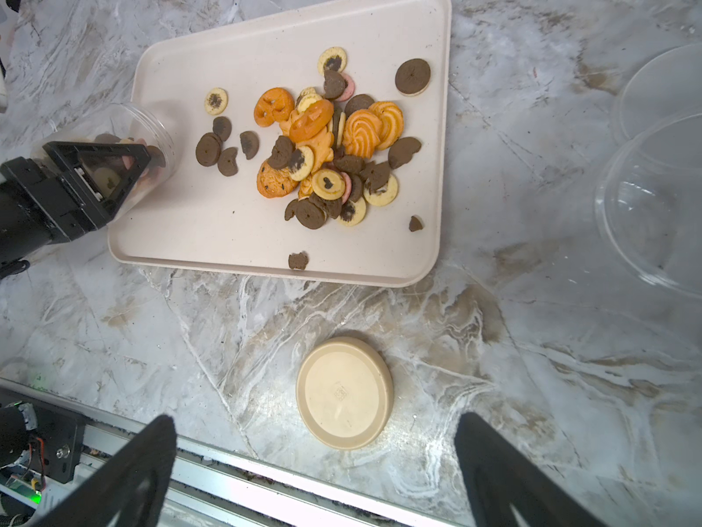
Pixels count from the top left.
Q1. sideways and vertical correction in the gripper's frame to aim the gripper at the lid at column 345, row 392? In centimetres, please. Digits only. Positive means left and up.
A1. [-2.2, -11.4]

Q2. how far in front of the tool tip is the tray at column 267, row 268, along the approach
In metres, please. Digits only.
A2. 0.203

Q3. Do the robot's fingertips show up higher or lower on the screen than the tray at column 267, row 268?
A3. lower

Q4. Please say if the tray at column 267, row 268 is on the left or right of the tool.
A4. left

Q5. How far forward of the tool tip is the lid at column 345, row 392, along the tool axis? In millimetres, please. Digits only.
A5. 113

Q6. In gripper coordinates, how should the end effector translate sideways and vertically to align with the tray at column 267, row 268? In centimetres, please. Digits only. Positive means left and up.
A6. [5.3, -5.3]

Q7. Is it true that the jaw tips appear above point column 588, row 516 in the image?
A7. yes

